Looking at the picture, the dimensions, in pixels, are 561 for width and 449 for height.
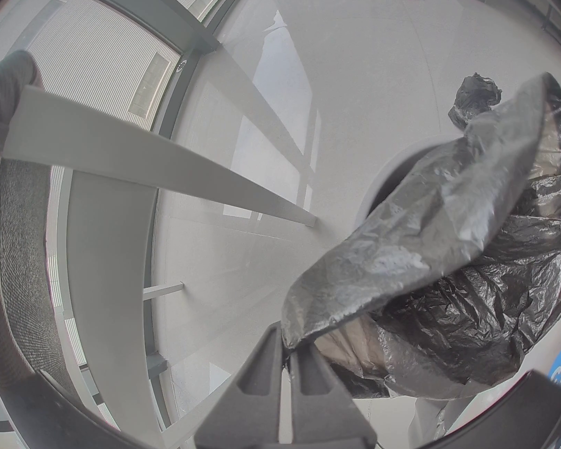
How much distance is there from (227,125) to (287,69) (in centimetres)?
26.0

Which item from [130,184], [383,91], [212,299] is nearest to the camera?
[130,184]

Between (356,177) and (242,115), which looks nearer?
(356,177)

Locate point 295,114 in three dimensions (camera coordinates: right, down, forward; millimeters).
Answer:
(40, -294, 433)

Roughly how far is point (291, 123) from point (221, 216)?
320 mm

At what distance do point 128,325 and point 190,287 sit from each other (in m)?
0.526

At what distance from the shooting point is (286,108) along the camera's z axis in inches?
17.52

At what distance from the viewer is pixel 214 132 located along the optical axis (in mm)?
534

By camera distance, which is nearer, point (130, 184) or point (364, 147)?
point (130, 184)

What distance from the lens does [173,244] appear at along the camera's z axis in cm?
57.0

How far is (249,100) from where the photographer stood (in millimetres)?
492

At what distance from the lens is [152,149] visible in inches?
2.70

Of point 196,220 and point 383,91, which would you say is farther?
point 196,220

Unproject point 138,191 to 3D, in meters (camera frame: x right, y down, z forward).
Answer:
(-0.066, -0.016, 0.069)

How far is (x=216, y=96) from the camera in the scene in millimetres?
549

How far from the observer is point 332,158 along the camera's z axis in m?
0.393

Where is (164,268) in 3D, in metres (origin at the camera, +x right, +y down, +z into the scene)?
(-0.435, 0.159, 0.585)

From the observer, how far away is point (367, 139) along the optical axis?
14.31 inches

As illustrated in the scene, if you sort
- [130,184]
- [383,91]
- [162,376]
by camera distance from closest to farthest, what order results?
[130,184] < [383,91] < [162,376]

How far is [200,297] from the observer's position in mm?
510

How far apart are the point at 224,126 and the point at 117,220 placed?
0.562m

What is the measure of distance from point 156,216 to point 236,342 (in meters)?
0.547

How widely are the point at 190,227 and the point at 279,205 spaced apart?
17.31 inches
